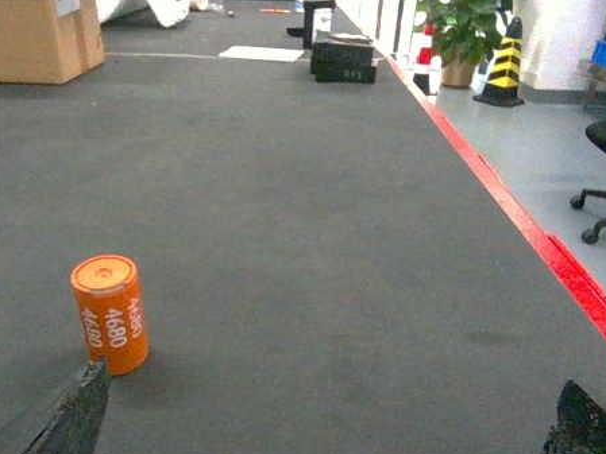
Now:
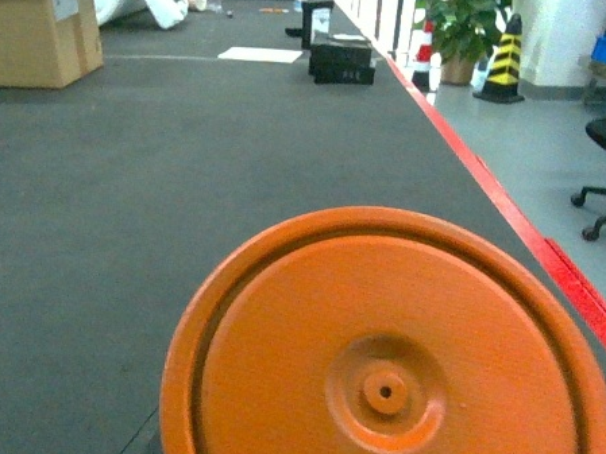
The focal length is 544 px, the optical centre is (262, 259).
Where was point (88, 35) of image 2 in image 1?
[89, 32]
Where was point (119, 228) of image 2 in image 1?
[120, 221]
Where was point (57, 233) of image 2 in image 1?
[57, 226]
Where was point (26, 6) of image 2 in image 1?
[27, 1]
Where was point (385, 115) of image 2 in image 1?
[387, 113]
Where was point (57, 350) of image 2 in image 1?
[56, 342]
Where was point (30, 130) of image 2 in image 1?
[30, 124]
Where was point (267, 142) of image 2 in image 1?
[269, 138]
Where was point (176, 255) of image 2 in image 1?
[177, 248]
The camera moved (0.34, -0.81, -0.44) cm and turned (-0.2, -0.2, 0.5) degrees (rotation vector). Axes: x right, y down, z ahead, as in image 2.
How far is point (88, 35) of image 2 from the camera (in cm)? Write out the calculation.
Same point in image 1: (89, 32)
Lens distortion: small
Without the rotation = (89, 32) rotated by (0.2, 0.2, -0.5) degrees = (89, 32)
Shift in y = 32 - 35 = -3 px, too small to triangulate
Depth: about 129.4 cm
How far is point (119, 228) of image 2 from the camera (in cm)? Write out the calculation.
Same point in image 1: (120, 221)
Lens distortion: small
Without the rotation = (120, 221) rotated by (0.2, 0.2, -0.5) degrees = (122, 220)
Shift in y = 220 - 228 = -8 px, too small to triangulate
Depth: about 64.1 cm
